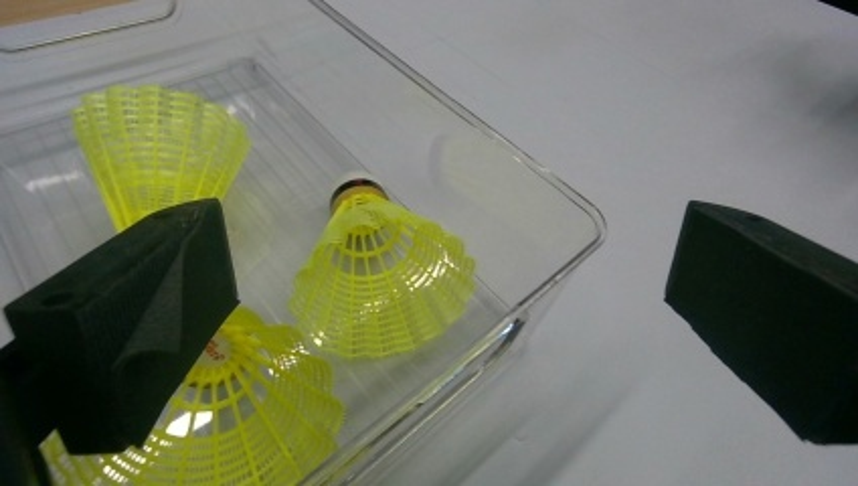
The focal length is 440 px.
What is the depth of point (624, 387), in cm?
18.2
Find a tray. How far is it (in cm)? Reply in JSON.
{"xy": [340, 112], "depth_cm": 26.6}
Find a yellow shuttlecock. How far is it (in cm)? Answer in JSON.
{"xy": [383, 294], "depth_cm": 18.7}
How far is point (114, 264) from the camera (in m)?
0.061
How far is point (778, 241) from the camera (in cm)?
7.1
